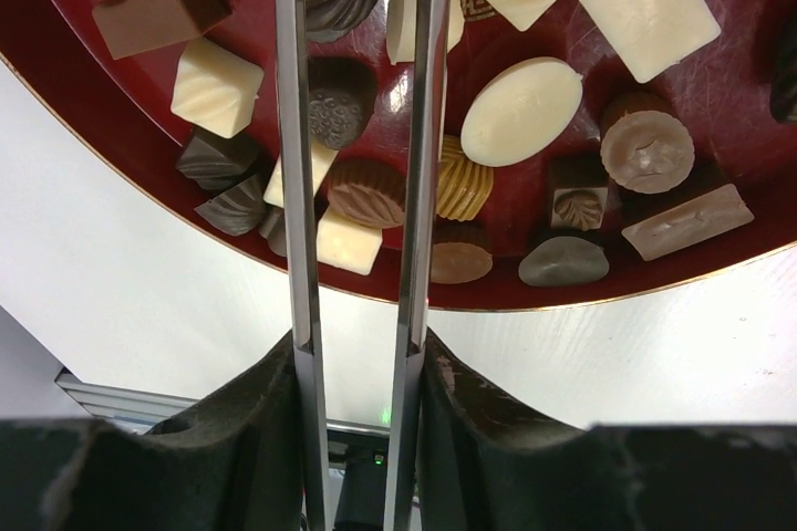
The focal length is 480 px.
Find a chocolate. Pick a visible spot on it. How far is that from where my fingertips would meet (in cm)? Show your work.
Where the fingertips would meet: pixel (360, 327), depth ≈ 14.9 cm
Chocolate: pixel (341, 77), depth ≈ 15.6 cm
Forward = object depth - fingertip depth = 15.6 - 14.9 = 0.7 cm
Right of the fingertips ≈ -0.6 cm
Down from the fingertips ≈ -8.1 cm
Total distance = √(forward² + right² + down²) = √(0.7² + (-0.6)² + (-8.1)²) = 8.2 cm
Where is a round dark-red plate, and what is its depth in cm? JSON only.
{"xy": [106, 94], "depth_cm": 18.1}
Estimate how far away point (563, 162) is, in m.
0.17
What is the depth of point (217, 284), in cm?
28.4
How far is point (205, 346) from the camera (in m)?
0.35
